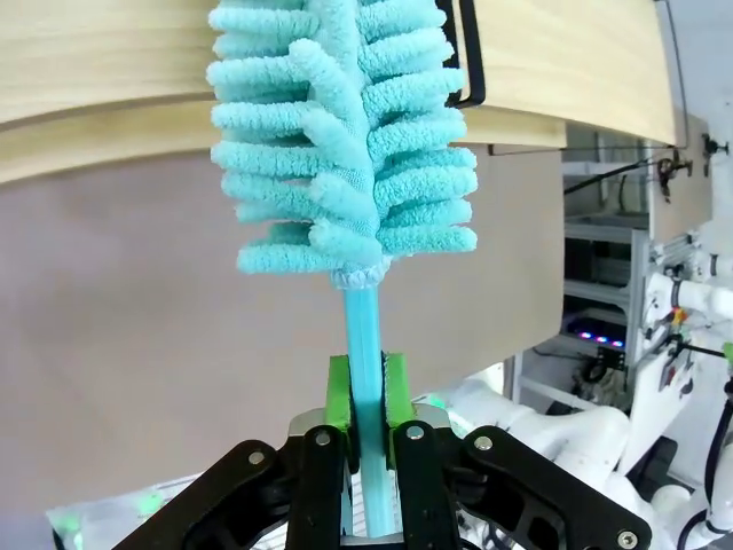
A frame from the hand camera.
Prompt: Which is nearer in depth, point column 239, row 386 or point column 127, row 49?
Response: Point column 127, row 49.

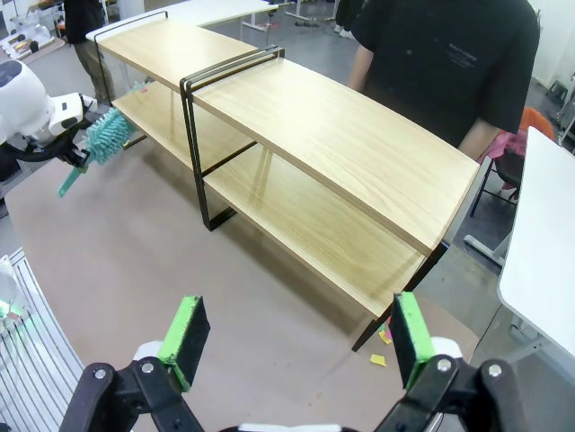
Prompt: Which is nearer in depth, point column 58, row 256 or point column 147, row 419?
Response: Point column 147, row 419.

